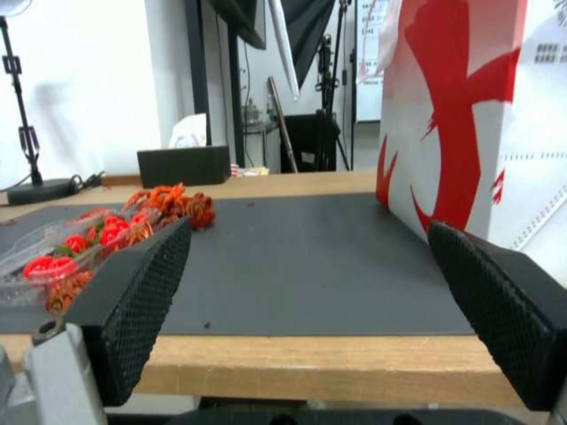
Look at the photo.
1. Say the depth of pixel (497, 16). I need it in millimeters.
227 millimeters, roughly.
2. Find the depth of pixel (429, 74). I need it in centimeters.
I'd say 30.6 centimeters.
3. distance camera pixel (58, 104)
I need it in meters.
About 0.871 meters from the camera.
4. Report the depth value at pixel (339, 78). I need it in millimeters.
Maybe 2540 millimeters.
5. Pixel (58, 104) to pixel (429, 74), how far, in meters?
About 1.032 meters, straight-line.
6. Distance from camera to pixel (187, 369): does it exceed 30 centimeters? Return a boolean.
False
